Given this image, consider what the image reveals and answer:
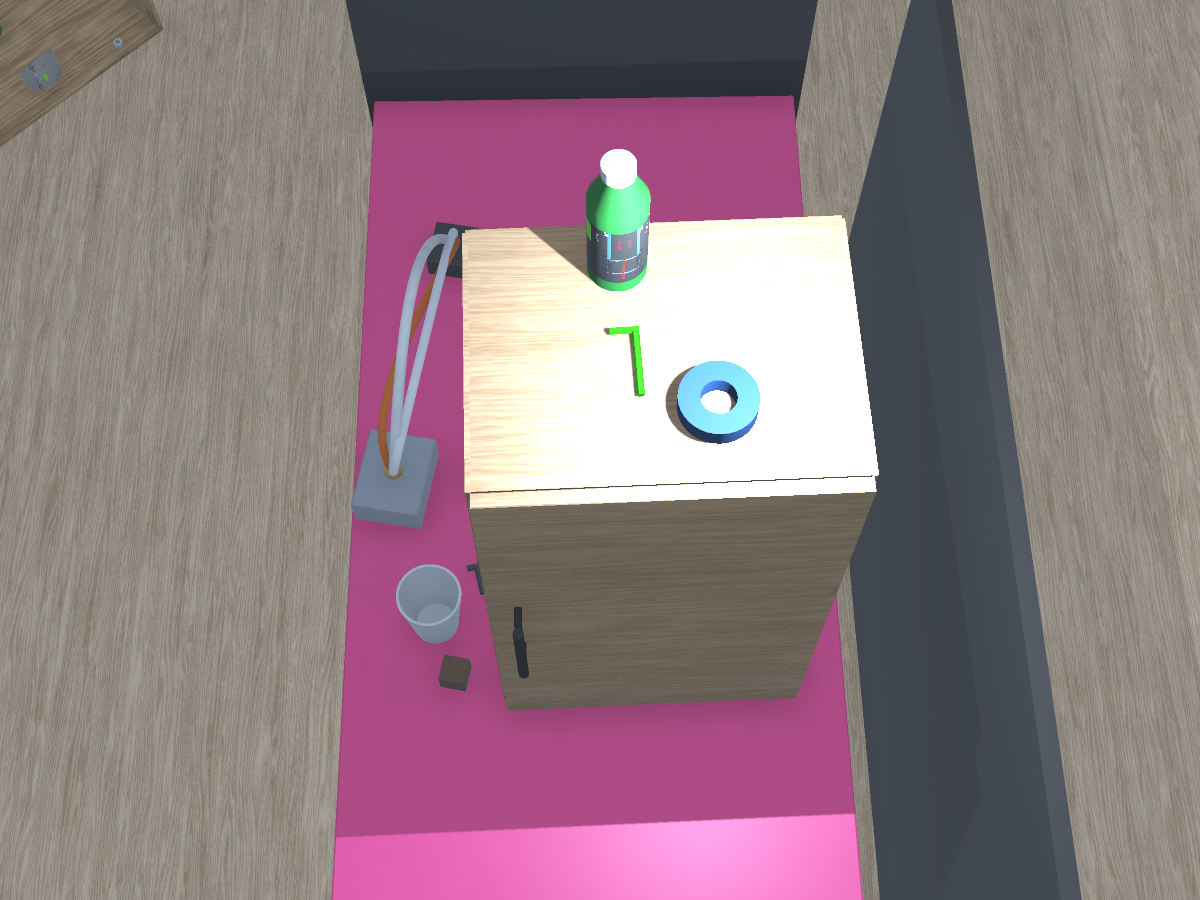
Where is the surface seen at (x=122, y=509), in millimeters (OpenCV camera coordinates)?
(-826, 103, 2734)

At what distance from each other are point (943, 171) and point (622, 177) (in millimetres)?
782

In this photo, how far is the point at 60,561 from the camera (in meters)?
2.693

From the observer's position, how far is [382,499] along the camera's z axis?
6.370ft

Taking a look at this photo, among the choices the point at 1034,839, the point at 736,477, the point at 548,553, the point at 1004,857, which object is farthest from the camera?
the point at 1004,857

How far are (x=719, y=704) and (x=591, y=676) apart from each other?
0.643 ft

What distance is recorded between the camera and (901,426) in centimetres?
222.4

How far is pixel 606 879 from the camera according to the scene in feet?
5.880

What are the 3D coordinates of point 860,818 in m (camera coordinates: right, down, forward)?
(0.413, 0.584, 2.506)

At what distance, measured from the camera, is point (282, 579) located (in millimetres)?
2679

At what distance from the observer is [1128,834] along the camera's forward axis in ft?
8.187

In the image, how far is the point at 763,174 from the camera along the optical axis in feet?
7.233

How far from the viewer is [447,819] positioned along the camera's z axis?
5.975 feet

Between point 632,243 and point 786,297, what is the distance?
15.8 centimetres

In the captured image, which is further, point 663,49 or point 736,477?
point 663,49

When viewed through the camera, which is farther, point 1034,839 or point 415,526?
point 415,526

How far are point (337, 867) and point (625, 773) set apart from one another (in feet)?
1.134

